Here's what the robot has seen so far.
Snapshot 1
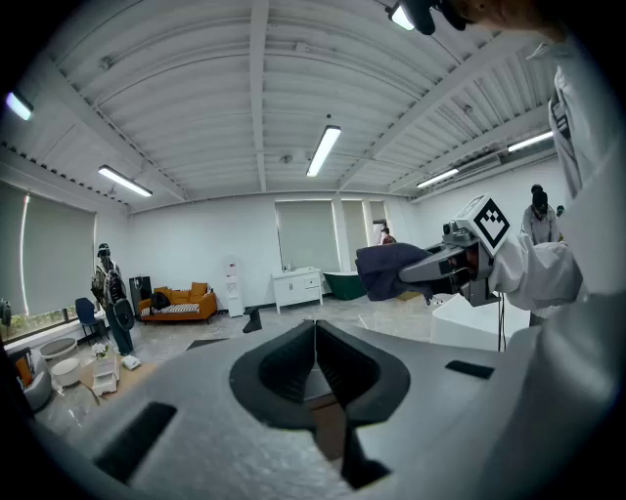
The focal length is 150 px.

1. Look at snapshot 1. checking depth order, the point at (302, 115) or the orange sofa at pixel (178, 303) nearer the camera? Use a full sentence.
Between the point at (302, 115) and the orange sofa at pixel (178, 303), the one closer to the camera is the point at (302, 115).
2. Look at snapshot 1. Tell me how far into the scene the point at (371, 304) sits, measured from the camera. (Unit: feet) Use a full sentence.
The image puts the point at (371, 304) at a depth of 8.8 feet.
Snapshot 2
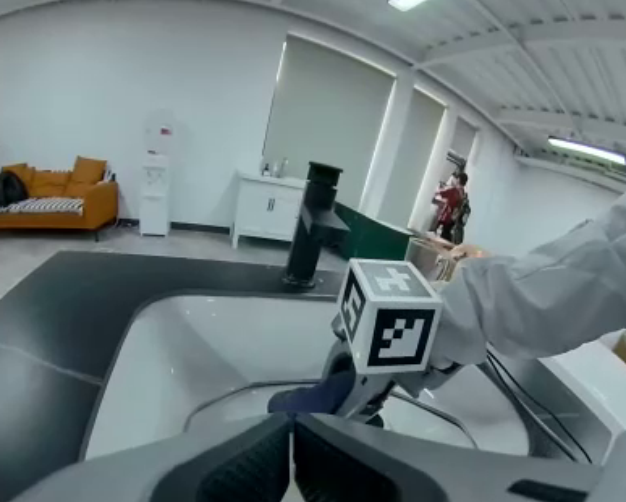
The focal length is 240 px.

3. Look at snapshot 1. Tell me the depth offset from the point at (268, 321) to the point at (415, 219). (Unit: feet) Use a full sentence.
The range offset of the point at (415, 219) beyond the point at (268, 321) is 6.7 feet.
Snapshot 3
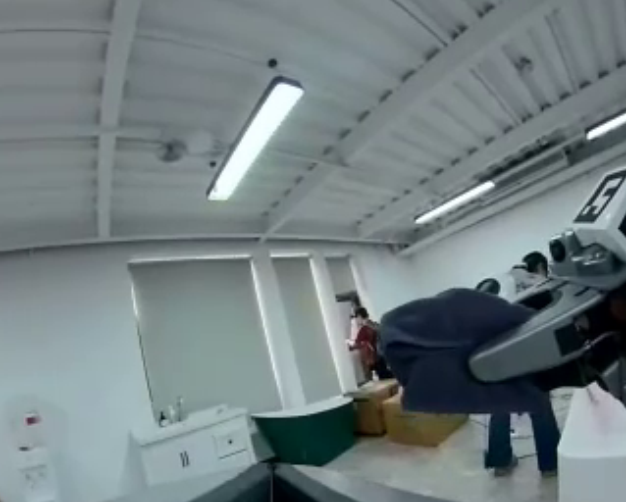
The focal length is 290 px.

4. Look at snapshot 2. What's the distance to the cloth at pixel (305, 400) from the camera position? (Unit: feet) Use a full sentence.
Relative to the camera, the cloth at pixel (305, 400) sits at a depth of 0.8 feet.
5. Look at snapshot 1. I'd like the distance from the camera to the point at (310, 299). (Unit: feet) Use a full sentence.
The camera is separated from the point at (310, 299) by 9.8 feet.
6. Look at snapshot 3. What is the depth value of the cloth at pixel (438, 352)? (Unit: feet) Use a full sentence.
Measured from the camera, the cloth at pixel (438, 352) is 0.7 feet away.
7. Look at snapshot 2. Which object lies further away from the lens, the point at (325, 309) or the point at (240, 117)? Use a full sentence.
In terms of distance to the camera, between the point at (325, 309) and the point at (240, 117) the larger belongs to the point at (240, 117).
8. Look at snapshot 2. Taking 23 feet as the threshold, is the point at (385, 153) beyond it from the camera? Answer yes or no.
No.
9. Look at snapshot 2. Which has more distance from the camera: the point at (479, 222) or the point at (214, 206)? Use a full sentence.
Between the point at (214, 206) and the point at (479, 222), the greater distance from the camera belongs to the point at (479, 222).
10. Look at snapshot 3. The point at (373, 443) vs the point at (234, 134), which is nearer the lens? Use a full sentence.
Of the point at (373, 443) and the point at (234, 134), the camera is closer to the point at (234, 134).
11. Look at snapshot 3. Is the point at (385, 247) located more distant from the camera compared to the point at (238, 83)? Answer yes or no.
Yes.
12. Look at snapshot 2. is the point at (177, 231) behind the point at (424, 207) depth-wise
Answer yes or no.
No.
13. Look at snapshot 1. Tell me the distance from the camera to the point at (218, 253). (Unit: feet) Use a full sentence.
The point at (218, 253) is at a depth of 9.8 feet.
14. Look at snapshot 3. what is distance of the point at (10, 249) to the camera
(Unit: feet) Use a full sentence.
Measured from the camera, the point at (10, 249) is 6.2 feet away.
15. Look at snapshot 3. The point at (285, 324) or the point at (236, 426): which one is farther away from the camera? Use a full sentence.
Of the pair the point at (285, 324) and the point at (236, 426), the one farther out is the point at (285, 324).
